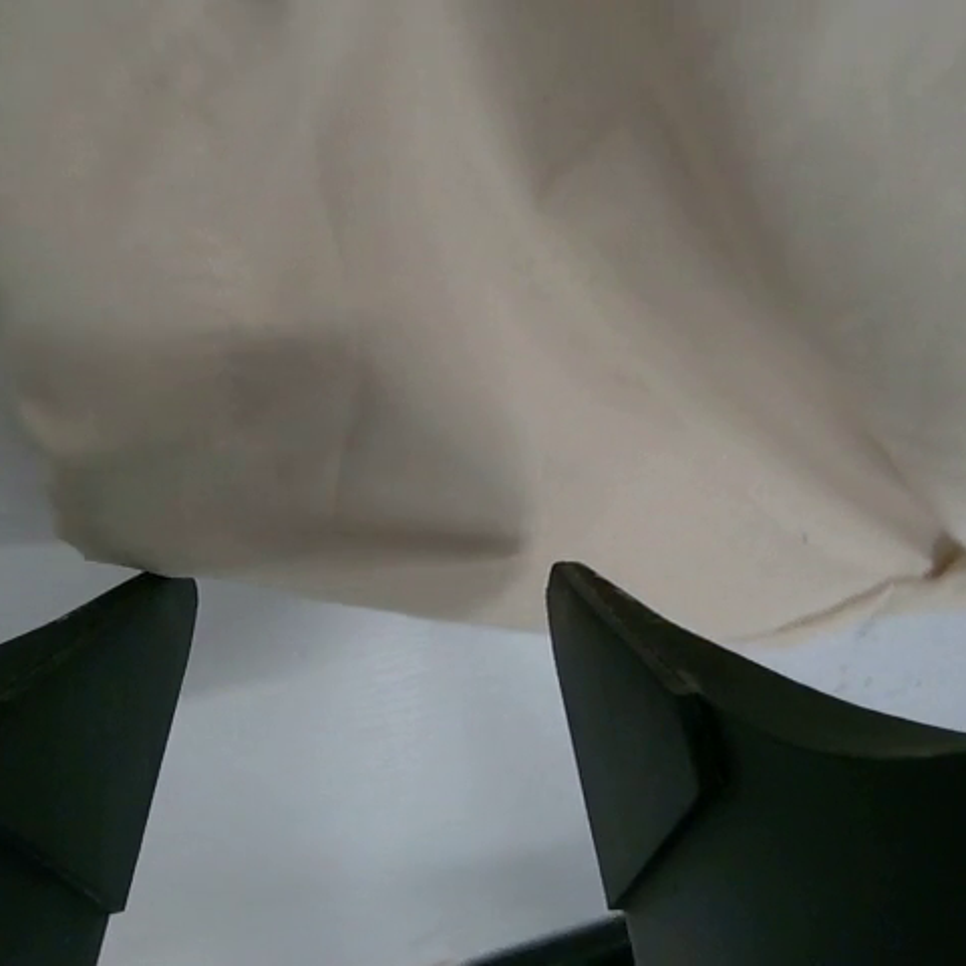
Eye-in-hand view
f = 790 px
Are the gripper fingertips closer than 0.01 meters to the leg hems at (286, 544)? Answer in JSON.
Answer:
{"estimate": false}
